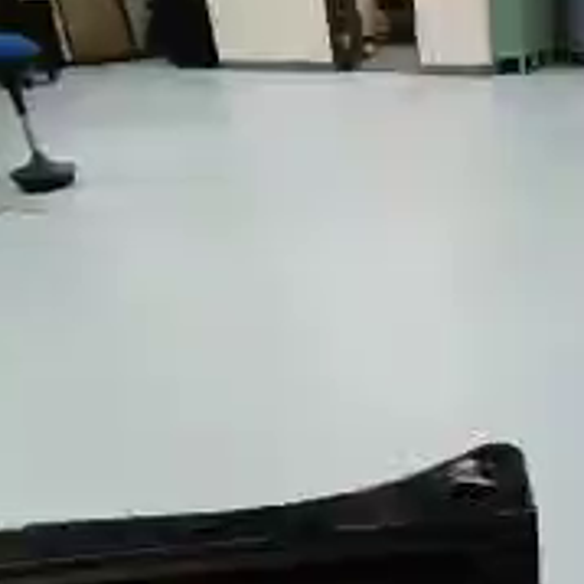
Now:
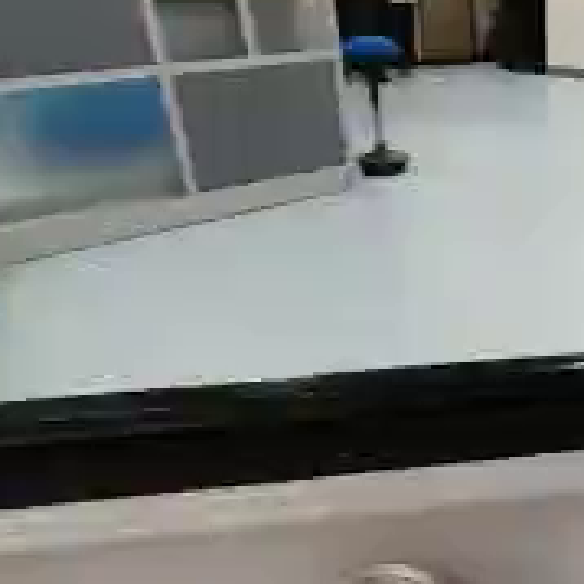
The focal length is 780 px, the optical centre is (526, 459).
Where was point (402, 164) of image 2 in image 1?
[67, 176]
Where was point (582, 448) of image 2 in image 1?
moved
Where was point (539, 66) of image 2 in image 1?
[211, 60]
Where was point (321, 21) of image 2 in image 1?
out of view
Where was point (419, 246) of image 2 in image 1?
[105, 262]
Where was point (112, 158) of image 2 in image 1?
out of view
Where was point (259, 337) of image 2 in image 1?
out of view
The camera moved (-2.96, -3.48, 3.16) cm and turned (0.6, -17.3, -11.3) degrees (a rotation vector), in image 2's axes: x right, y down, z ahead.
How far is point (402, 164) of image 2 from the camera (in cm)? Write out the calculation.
Same point in image 1: (67, 176)
Lens distortion: small
Corrected for the turn = (67, 176) rotated by (-0.6, 17.3, 11.3) degrees = (397, 161)
Shift in x = 397 - 402 = -5 px, too small to triangulate
Depth by eye ≈ 427.4 cm
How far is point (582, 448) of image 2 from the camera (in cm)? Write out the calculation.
Same point in image 1: it moved, so can't triangulate
Depth by eye ≈ 28.4 cm
